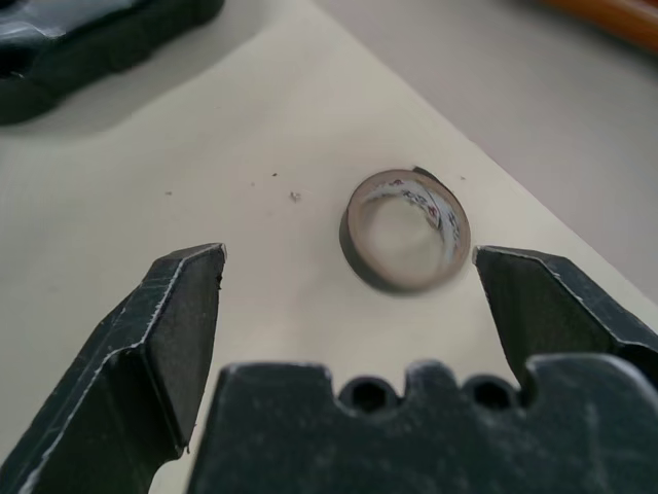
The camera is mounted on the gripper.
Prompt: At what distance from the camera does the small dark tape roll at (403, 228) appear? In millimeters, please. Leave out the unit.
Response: 179

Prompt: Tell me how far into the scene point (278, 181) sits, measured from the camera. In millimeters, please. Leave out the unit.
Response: 177

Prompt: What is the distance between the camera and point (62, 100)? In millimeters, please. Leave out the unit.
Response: 171

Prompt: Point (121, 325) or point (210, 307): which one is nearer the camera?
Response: point (121, 325)

